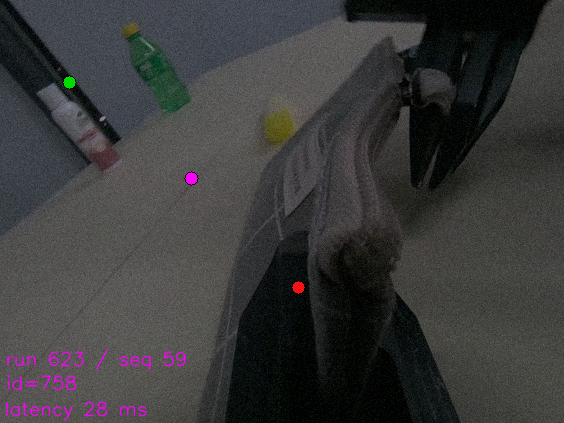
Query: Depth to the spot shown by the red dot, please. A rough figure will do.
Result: Around 7 cm
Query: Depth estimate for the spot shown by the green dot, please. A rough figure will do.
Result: Around 76 cm
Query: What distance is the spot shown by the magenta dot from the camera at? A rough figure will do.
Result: Around 38 cm
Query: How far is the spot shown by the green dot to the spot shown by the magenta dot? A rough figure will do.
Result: Around 59 cm
